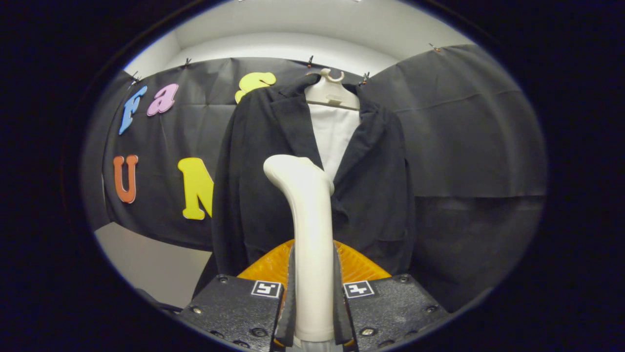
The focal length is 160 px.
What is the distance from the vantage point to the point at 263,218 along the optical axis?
0.246 meters

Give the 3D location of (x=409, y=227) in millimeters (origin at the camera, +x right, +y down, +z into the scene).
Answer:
(233, 130, 338)

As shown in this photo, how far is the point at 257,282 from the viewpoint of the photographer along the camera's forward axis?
6.4 centimetres

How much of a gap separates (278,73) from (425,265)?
121.3 cm

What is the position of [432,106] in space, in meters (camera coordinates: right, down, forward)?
(0.428, -0.320, 0.405)

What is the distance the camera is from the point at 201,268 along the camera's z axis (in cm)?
23.2

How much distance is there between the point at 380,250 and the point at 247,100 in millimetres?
444

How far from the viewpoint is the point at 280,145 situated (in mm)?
254

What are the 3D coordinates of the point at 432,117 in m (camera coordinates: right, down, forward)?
(0.419, -0.267, 0.417)

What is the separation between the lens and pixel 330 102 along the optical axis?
11.98 inches

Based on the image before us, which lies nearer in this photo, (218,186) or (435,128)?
(218,186)

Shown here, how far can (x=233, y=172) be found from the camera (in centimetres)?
25.7

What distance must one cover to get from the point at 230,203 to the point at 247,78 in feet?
2.364

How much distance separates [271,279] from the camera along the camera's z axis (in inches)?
2.98

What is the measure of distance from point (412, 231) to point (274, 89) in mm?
506

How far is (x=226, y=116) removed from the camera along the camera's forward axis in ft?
1.842

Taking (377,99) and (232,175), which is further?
(377,99)

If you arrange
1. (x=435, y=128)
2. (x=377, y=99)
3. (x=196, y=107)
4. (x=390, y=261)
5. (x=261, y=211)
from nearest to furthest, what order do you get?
(x=261, y=211) < (x=390, y=261) < (x=435, y=128) < (x=196, y=107) < (x=377, y=99)

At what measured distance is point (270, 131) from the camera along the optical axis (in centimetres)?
25.4

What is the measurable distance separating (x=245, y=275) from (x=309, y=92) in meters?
0.374

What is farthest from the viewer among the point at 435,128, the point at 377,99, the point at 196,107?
the point at 377,99

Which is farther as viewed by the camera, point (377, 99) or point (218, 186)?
point (377, 99)

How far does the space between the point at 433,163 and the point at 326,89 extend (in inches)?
16.88
